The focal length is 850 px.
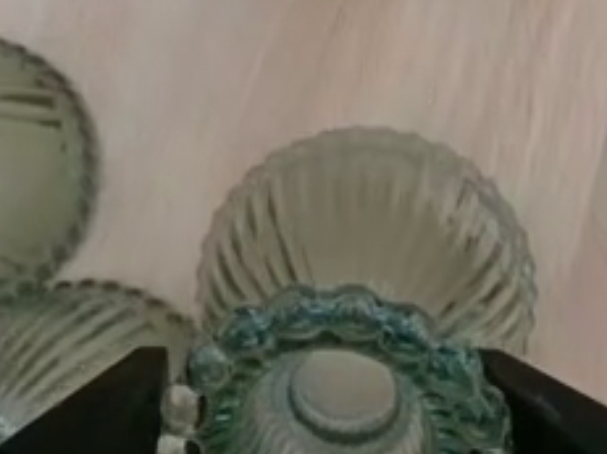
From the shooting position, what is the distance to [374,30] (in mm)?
202

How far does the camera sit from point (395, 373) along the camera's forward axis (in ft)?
0.309

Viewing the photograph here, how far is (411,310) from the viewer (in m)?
0.091

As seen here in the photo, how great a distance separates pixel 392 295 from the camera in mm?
103

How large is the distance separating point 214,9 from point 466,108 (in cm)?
6.5

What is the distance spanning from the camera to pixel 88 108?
0.679 feet

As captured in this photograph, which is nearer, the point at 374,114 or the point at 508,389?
the point at 508,389

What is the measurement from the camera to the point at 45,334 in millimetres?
182

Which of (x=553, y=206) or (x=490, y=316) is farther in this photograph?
(x=553, y=206)

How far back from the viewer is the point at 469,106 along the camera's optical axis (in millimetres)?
196

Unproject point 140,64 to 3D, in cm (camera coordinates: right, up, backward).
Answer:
(-4.1, 4.0, -20.8)

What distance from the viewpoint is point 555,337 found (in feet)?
1.078

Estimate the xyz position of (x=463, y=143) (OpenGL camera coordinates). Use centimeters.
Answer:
(3.6, 1.9, -19.5)

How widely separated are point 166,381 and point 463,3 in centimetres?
13.6

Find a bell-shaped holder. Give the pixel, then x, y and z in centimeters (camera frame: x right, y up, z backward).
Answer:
[340, 423], at (0.4, -2.2, -9.7)

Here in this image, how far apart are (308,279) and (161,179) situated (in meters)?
0.108

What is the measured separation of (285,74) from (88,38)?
5.1cm

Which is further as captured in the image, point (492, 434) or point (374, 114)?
point (374, 114)
